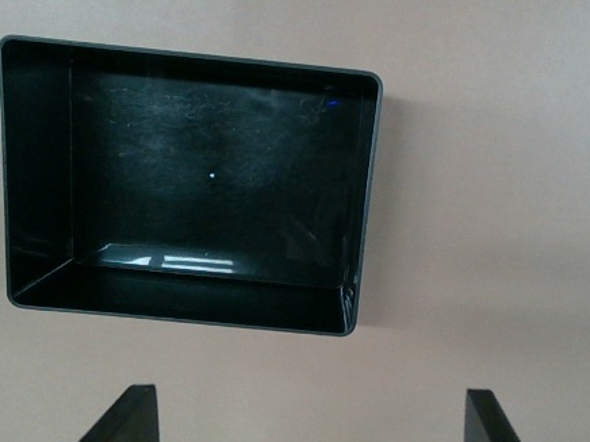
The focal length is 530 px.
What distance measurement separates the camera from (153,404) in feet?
0.51

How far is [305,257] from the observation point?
1.913 ft

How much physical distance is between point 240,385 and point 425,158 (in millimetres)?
339

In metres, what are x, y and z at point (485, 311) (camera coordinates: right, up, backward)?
(0.216, -0.103, -0.578)

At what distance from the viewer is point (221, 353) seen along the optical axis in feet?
2.03

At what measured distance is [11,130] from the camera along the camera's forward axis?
500mm

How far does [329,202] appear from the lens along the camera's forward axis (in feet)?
1.85

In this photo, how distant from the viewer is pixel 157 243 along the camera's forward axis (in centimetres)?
59.6

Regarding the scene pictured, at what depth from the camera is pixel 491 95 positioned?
52.3cm

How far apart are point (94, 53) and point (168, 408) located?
0.41m

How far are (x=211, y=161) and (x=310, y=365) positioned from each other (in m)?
0.26

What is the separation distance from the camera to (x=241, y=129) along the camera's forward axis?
1.823ft

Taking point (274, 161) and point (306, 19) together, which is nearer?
point (306, 19)

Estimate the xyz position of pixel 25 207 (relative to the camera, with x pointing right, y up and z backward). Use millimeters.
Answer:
(-258, 13, -531)

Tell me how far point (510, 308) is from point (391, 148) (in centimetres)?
23.0

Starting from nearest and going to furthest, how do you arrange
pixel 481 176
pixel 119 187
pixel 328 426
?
pixel 481 176 < pixel 119 187 < pixel 328 426

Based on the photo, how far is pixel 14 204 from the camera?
0.52 m

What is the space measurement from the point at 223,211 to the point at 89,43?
0.688 feet

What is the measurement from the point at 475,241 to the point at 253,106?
0.917 feet

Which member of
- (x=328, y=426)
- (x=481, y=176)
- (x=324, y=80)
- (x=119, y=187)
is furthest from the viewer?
(x=328, y=426)

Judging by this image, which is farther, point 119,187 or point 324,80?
point 119,187

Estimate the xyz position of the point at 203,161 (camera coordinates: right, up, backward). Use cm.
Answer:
(-9.5, 6.3, -56.8)

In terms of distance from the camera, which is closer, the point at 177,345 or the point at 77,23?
the point at 77,23
